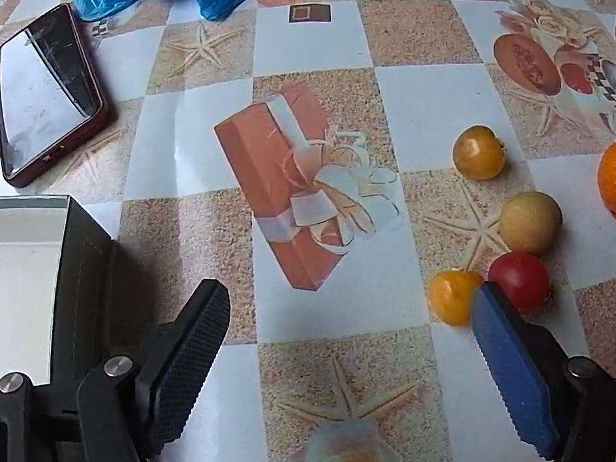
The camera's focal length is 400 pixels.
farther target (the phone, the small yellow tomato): The phone
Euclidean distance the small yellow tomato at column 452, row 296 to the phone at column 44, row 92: 25 centimeters
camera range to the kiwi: 14 centimeters
